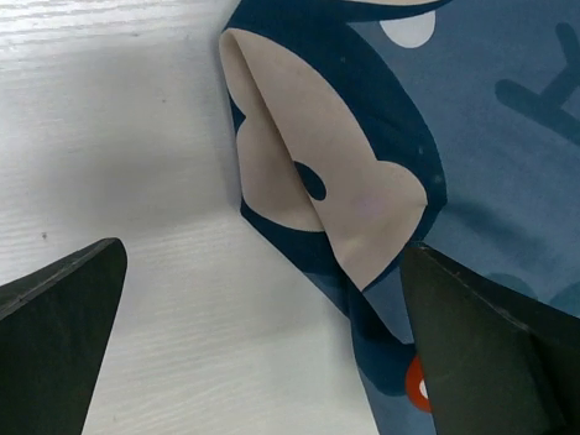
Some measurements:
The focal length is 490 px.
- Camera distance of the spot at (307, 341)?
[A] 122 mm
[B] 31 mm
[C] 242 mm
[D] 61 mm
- [C]
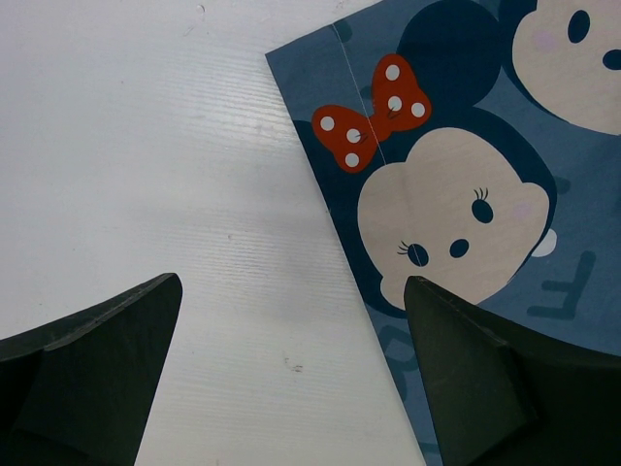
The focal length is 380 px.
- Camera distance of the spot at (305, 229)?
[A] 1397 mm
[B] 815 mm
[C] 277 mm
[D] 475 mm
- [C]
